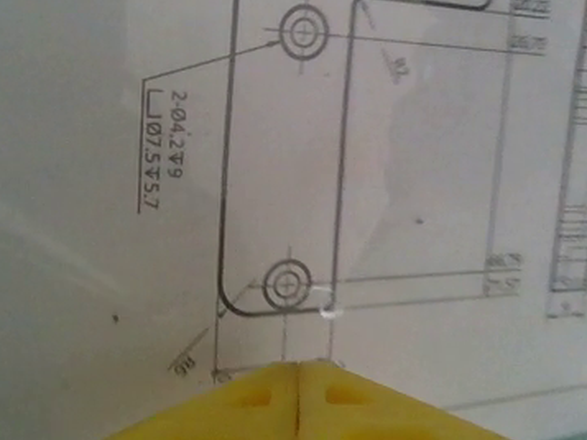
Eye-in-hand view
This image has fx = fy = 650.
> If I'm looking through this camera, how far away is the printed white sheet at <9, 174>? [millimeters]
91 mm
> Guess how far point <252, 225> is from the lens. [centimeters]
10.6 cm
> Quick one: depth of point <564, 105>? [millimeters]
126 mm
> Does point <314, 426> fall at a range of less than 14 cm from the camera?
yes
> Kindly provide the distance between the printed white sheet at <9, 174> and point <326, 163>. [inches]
1.9 in
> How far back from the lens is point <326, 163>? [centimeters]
10.9 cm
